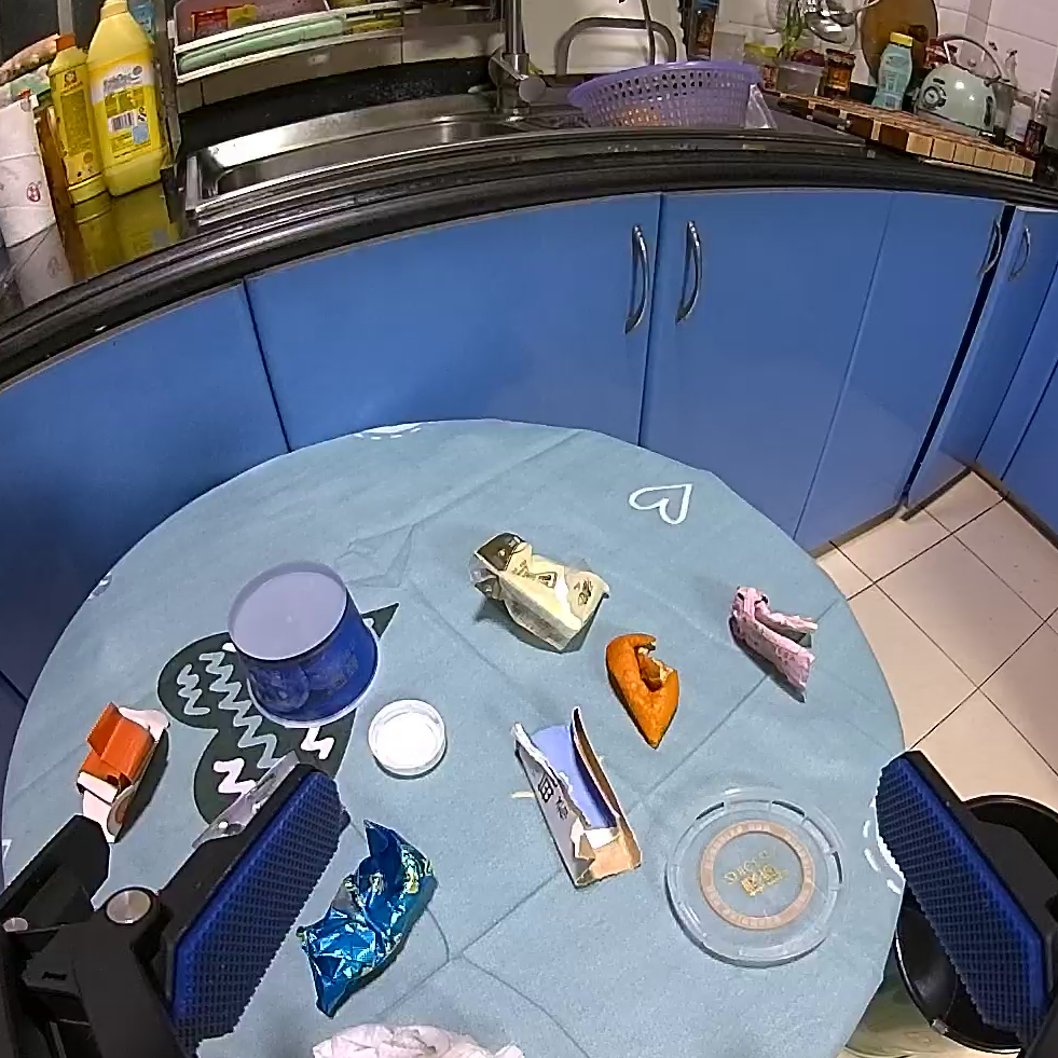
If the light blue cloth at (717, 1006) stays put, does the cream wrapper at (539, 591) need a nudge closer to the camera or farther from the camera to meet it?
closer
To get the blue round tub at (302, 645) over to the pink wrapper at (771, 639), would it have to go right or left in the image?
right
The blue foil wrapper at (371, 905) is the target. Does the cream wrapper at (539, 591) need to go farther from the camera or closer to it to reach it? Answer with one word.
closer
To reach the blue round tub at (302, 645), which way would the torn carton at (575, 800) need to slide across the image, right or left?
left
